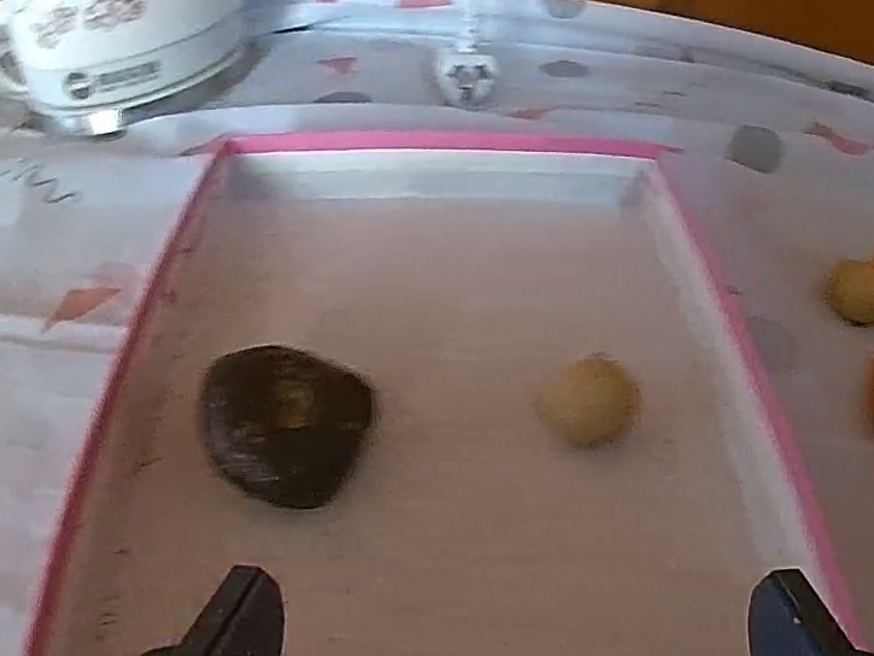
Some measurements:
<question>Seen by the camera, which item is not farther right, the beige round fruit seen at (x=590, y=403) or the dark brown fruit seen at (x=288, y=427)?</question>
<answer>the dark brown fruit</answer>
<question>Does nudging the beige round fruit seen at (x=590, y=403) on its right side, as the camera sees it, move it closer or farther, relative to the dark brown fruit seen at (x=288, y=427)?</question>
<answer>closer</answer>
